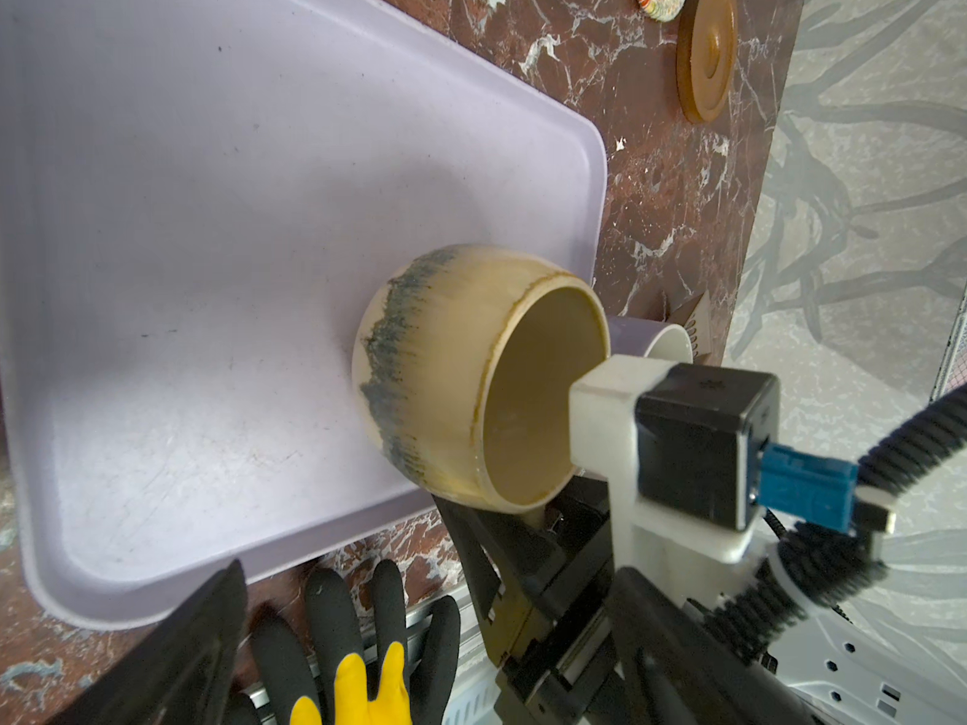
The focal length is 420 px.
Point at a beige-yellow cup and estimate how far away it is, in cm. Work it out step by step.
Location: (484, 329)
Endpoints: (437, 494), (511, 250)
Apparent size = √((511 - 437)² + (494 - 250)²) = 255 px
Actual size ≈ 8.8 cm
Distance = focal length × actual size / apparent size = 420 × 8.8 / 255 = 14.5 cm
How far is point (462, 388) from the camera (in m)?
0.133
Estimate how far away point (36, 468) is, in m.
0.127
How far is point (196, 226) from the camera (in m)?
0.147
